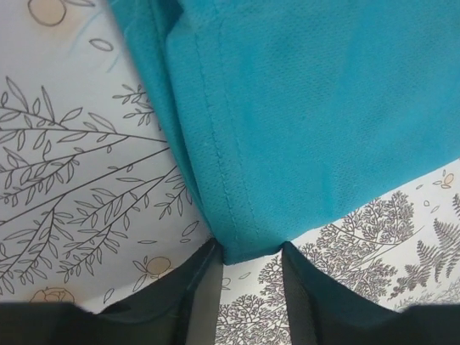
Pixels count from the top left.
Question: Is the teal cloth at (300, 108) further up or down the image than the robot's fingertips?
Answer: The teal cloth at (300, 108) is further up in the image.

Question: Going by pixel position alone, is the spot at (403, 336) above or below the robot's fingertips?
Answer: In the picture, the spot at (403, 336) is below the robot's fingertips.

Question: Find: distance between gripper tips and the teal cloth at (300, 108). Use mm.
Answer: Around 63 mm, I'd say.

